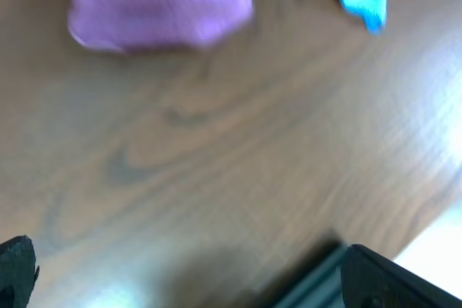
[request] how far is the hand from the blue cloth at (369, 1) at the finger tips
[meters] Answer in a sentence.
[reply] Distance is 0.360 meters.
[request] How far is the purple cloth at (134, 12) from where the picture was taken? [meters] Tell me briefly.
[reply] Roughly 0.287 meters.
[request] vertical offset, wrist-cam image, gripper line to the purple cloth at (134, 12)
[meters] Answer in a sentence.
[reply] You need 0.067 meters up.
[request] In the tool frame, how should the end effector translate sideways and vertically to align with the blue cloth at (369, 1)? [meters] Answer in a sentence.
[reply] Move 0.190 meters right and 0.077 meters up.
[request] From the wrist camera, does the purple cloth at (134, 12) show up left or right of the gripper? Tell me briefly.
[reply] Looks like left.
